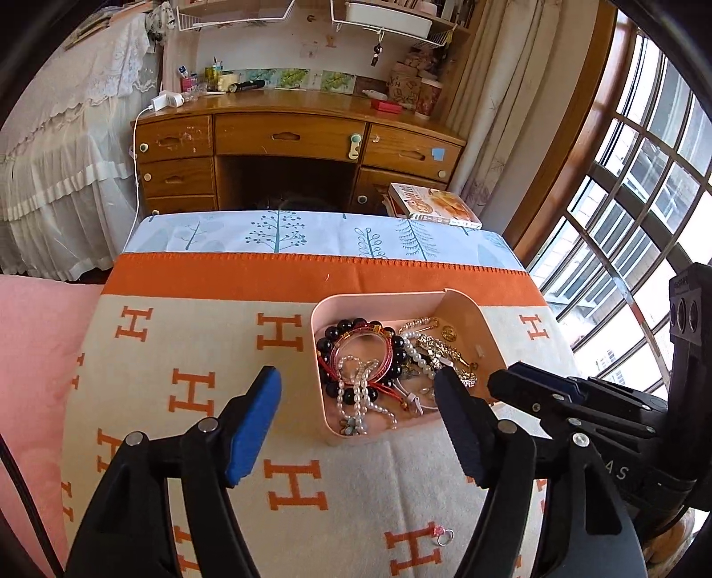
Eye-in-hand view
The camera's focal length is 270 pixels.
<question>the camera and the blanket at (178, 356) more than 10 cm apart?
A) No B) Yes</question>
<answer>B) Yes</answer>
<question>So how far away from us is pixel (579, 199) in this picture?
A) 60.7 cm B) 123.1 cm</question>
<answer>A) 60.7 cm</answer>
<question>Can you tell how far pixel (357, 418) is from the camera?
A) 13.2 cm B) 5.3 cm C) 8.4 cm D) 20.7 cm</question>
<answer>D) 20.7 cm</answer>
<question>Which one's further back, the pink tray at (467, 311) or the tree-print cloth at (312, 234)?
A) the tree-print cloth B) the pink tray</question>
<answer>A) the tree-print cloth</answer>
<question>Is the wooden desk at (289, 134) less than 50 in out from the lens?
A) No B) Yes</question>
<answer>B) Yes</answer>
